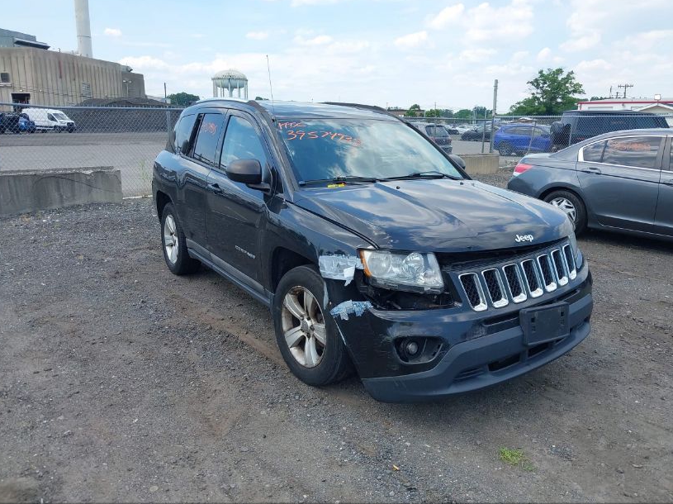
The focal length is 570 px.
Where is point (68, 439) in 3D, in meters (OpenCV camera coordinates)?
(-1.52, 1.06, 3.22)

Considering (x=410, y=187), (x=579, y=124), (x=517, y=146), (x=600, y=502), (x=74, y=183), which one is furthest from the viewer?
(x=517, y=146)

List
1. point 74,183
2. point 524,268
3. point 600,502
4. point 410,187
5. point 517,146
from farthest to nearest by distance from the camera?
1. point 517,146
2. point 74,183
3. point 410,187
4. point 524,268
5. point 600,502

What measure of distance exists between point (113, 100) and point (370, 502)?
163ft

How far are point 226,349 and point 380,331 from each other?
70.0 inches

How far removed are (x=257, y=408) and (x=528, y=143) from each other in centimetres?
1776

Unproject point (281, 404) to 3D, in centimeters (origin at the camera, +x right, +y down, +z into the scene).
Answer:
(-35, 97, 362)

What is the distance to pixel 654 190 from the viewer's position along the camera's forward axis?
714cm

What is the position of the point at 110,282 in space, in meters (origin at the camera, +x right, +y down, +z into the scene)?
(-2.40, 0.32, 6.04)

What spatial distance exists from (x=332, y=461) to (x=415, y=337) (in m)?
0.81

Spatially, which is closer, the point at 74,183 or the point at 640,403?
the point at 640,403

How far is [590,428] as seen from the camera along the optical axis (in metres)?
3.36

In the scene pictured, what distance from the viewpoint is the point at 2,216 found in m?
9.05

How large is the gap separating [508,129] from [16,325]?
59.7ft

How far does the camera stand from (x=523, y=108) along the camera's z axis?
5154cm

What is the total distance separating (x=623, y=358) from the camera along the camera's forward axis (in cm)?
429

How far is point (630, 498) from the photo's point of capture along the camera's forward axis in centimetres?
275

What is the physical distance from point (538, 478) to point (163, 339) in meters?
3.01

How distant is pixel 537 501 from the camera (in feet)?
8.95

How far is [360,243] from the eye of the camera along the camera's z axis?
321 cm

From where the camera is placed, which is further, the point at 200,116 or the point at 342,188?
the point at 200,116

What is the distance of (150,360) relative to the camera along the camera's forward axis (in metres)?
4.24

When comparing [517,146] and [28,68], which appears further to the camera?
[28,68]
